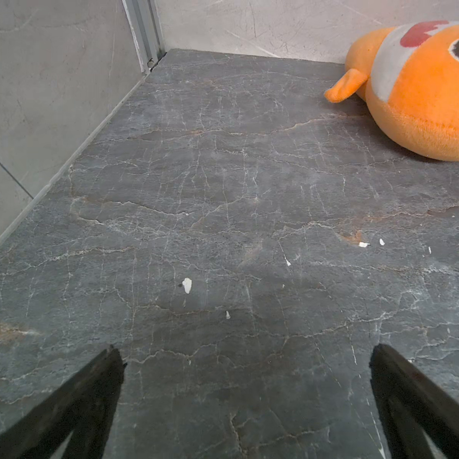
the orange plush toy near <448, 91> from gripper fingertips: 21 cm
